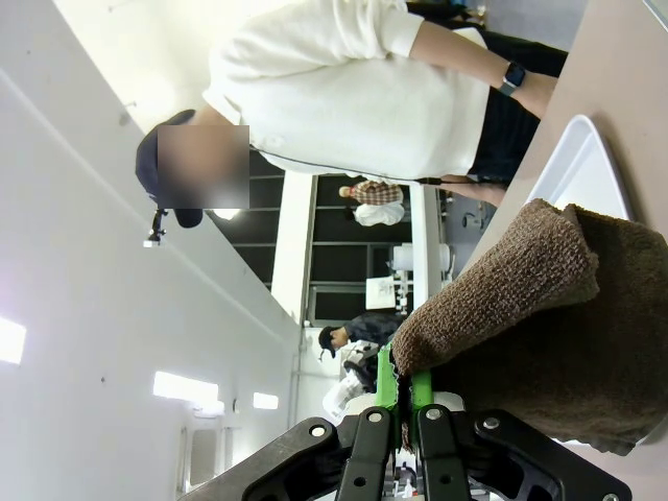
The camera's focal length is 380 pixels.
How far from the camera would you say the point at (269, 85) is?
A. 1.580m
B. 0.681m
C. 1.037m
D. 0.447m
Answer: B
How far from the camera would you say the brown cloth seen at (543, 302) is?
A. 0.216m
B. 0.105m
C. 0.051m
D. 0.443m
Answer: B
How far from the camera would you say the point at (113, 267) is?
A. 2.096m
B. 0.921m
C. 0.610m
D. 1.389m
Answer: A
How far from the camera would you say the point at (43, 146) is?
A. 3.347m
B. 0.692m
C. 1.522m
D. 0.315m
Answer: C
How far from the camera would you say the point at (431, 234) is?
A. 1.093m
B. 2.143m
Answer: B
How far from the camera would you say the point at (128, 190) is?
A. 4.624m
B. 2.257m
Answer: B
